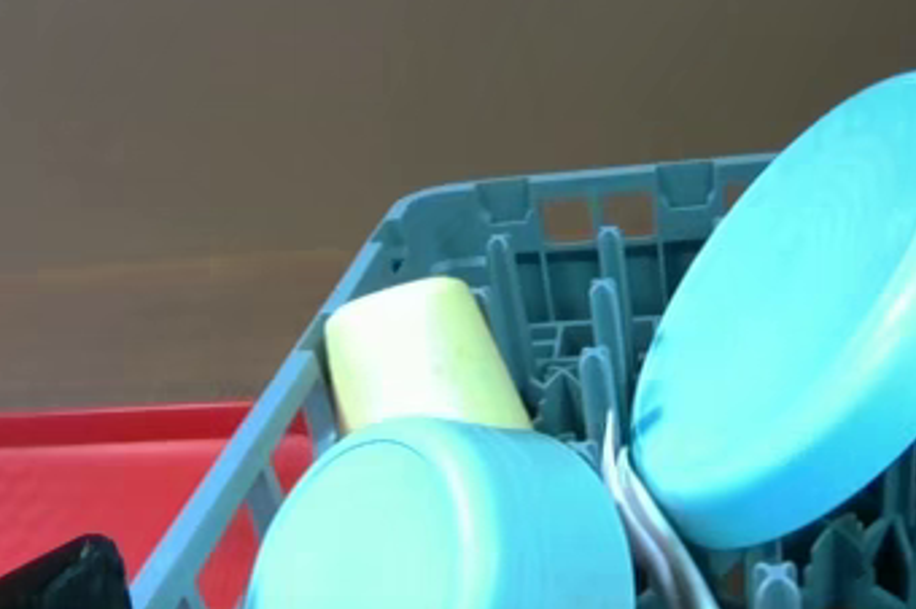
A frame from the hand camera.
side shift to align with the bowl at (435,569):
3 cm to the left.
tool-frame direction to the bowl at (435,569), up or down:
Down.
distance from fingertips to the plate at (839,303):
17 cm.
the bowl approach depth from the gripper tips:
9 cm.
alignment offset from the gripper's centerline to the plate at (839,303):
8 cm to the right, 4 cm down.
